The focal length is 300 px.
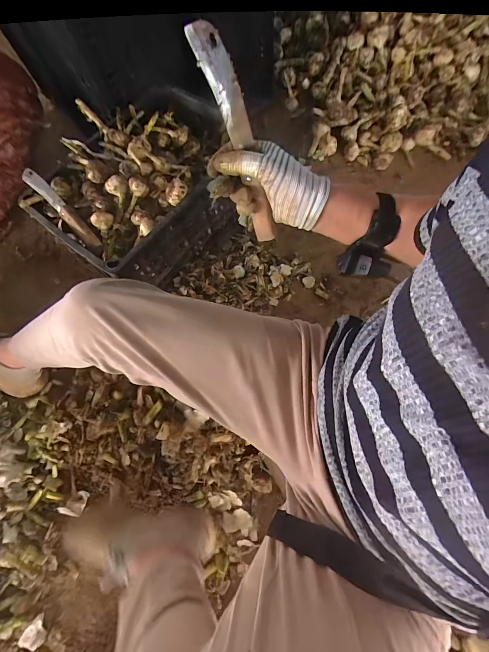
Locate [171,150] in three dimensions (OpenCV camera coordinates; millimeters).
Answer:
(-160, -387, 667)

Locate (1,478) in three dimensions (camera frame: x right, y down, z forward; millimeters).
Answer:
(-500, 314, 623)

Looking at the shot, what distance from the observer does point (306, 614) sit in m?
0.261

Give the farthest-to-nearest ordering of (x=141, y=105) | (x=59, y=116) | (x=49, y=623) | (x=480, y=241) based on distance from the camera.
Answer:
(x=59, y=116), (x=141, y=105), (x=49, y=623), (x=480, y=241)

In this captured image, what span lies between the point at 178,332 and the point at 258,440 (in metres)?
0.174

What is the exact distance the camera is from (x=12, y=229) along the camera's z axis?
88.2 cm

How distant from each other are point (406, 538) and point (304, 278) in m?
0.619

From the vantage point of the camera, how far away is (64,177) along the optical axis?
638 millimetres

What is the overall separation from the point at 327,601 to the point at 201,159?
0.731 meters

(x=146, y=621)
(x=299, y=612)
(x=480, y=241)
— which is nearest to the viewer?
(x=480, y=241)

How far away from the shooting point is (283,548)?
30.8cm

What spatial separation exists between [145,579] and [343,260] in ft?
1.686

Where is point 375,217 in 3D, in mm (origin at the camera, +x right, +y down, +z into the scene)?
(160, -133, 370)

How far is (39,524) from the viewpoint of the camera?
1.994 feet

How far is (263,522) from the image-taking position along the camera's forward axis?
633mm

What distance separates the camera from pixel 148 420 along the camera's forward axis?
23.77 inches

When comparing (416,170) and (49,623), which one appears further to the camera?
(416,170)

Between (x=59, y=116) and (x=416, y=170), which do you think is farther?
(x=59, y=116)

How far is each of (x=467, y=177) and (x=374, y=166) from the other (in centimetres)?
80.2

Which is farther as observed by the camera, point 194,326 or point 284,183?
point 194,326

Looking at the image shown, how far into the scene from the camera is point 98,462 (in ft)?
2.085

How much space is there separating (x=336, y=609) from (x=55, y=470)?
620mm

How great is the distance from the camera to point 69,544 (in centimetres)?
53.0
